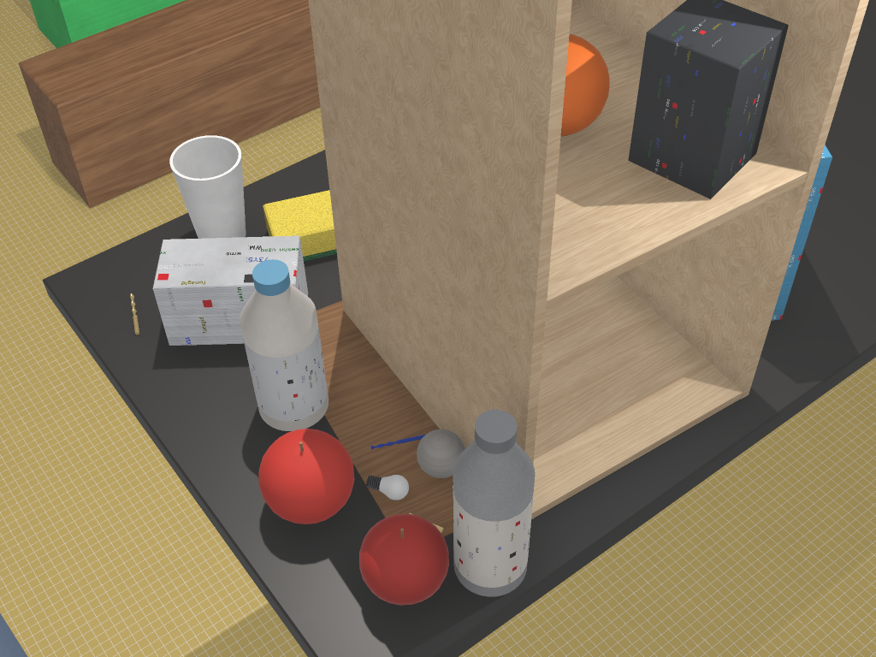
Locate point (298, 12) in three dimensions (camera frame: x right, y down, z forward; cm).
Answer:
(-31.1, -70.2, 245.1)

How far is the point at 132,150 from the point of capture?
2.398 metres

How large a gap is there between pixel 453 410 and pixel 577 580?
91.9cm

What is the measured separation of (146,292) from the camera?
3.750 feet

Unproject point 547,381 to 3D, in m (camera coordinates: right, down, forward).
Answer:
(0.103, 0.050, 1.040)

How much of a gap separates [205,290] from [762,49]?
1.787 ft

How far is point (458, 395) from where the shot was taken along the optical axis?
0.938 m

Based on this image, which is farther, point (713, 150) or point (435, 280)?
point (435, 280)

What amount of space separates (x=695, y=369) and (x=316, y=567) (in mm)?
401

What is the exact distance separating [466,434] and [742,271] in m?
0.277

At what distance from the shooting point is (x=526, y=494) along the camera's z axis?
2.661 feet

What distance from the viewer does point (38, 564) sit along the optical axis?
182.5cm

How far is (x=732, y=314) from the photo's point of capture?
0.990m

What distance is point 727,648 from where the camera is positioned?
170.7 centimetres

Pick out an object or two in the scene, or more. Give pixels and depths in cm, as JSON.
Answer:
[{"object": "cup", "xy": [213, 194], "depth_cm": 111.4}, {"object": "bottle", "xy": [492, 507], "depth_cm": 80.5}]

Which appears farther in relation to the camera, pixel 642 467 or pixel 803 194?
pixel 642 467

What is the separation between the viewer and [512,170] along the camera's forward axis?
690mm

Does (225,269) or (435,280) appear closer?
(435,280)
